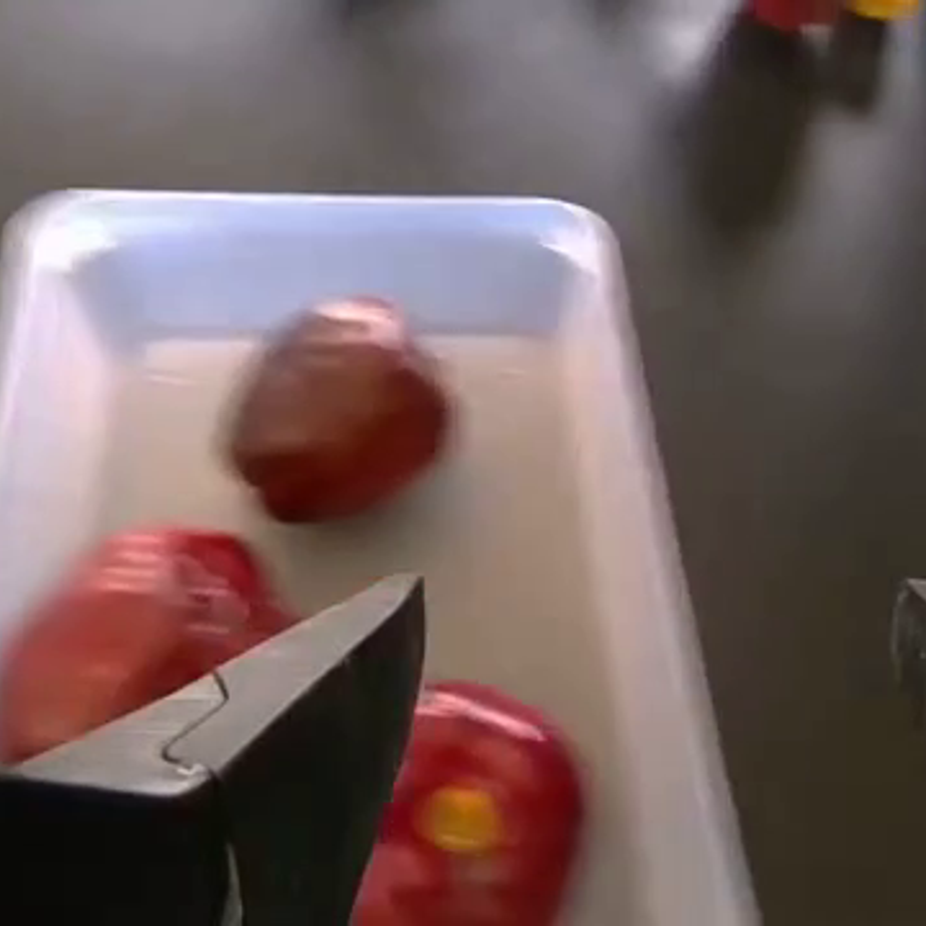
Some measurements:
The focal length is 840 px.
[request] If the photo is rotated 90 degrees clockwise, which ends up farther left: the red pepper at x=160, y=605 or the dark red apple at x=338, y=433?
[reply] The red pepper.
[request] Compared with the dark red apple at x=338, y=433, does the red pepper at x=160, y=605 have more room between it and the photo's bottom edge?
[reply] No.
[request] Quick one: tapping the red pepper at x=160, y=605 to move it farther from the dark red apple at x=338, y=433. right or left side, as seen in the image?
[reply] Right.
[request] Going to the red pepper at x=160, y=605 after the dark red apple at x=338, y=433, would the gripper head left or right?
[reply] Left.
